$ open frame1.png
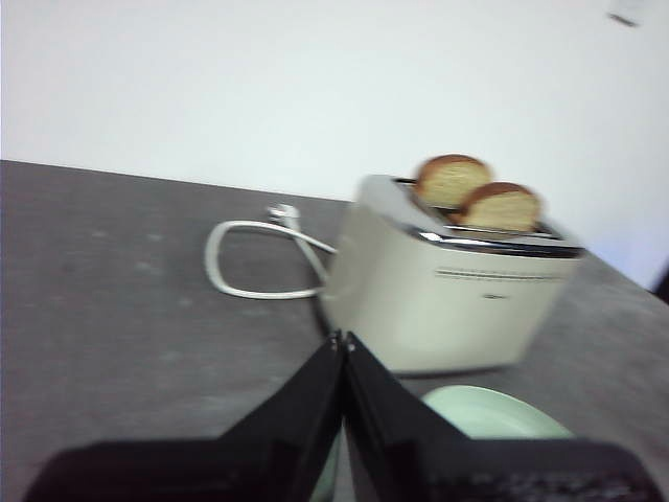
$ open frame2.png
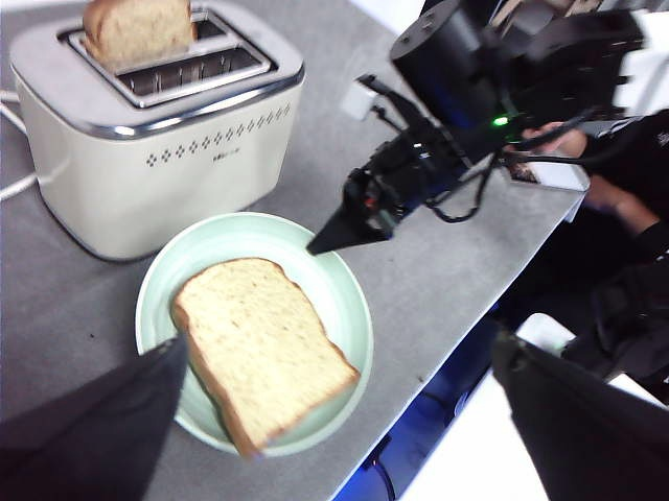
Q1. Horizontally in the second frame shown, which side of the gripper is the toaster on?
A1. left

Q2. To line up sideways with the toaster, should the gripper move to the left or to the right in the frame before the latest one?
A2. right

